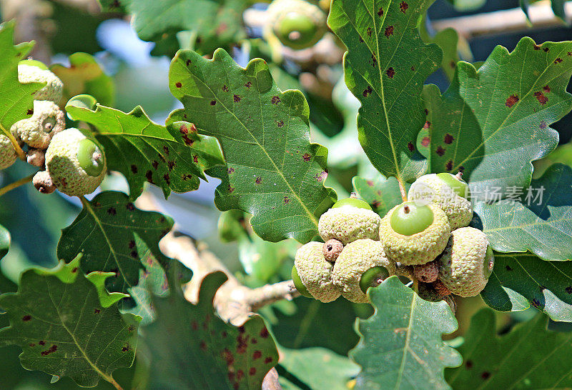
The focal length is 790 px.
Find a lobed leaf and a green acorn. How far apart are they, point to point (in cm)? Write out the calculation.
Lobed leaf: pixel (256, 142), depth ≈ 19.3 cm
Green acorn: pixel (414, 233), depth ≈ 17.6 cm
Gap in the image plane ≈ 4.2 cm
Depth gap = 19.3 − 17.6 = 1.7 cm
Total distance = √(gap in the image plane² + depth gap²) = √(4.2² + 1.7²) = 4.5 cm
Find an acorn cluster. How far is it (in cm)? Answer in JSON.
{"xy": [398, 246], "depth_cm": 17.8}
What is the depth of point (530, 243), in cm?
18.9
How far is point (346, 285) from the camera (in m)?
0.185
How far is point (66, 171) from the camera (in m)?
0.191
